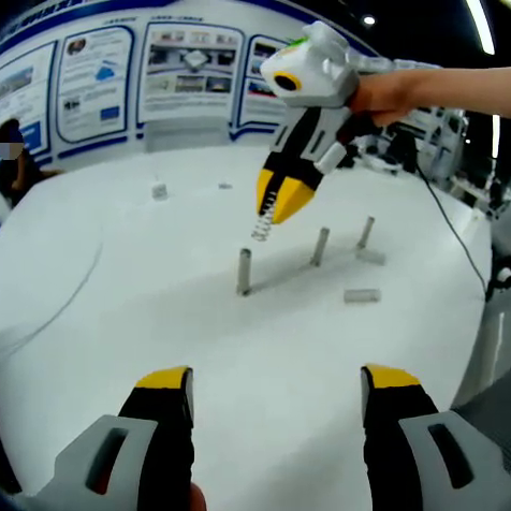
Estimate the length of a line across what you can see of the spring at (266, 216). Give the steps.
Physical size ≈ 4.9 cm
Endpoints: (257, 240), (275, 196)
Apparent size = √((275 - 257)² + (240 - 196)²) = 48 px
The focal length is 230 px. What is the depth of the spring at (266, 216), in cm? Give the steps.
Distance = focal length · physical size / apparent size = 230 · 4.9 / 48 = 23.5 cm
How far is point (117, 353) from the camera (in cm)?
17.0
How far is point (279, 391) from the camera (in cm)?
17.6
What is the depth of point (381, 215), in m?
0.541
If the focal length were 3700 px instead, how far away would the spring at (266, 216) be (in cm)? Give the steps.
Distance = focal length · physical size / apparent size = 3700 · 4.9 / 48 = 377.7 cm
